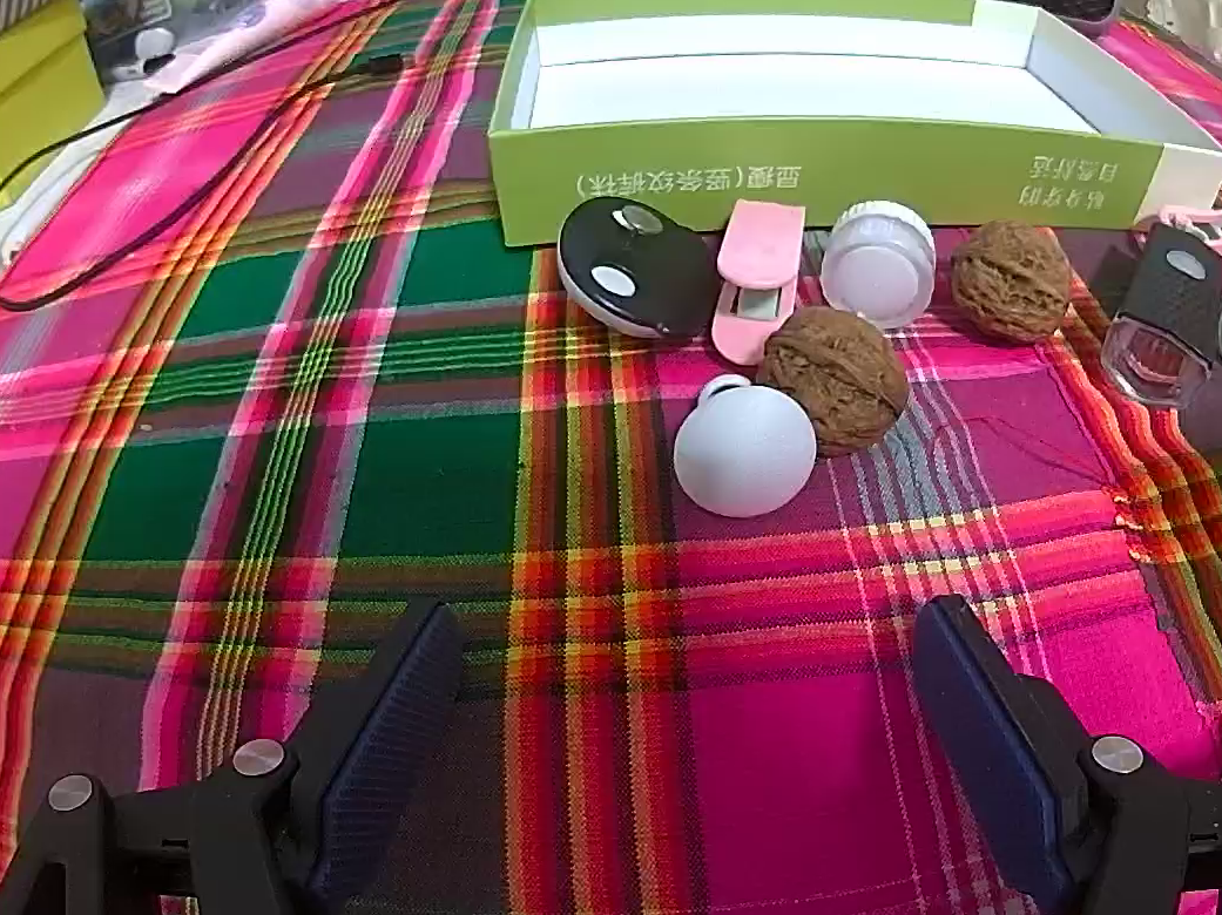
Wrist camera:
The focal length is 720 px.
> If x increases rightward in the image, is the image x of the black rectangular lamp minus the image x of the white ball negative or positive?
Positive
> A tool is carried from the pink clip straight over to the black rectangular lamp. Does it head left or right in the picture?
Right
> Where would you grab the white round cap at <879, 263>, its right or left side, to pull it out toward the nearest side edge of the image?
Right
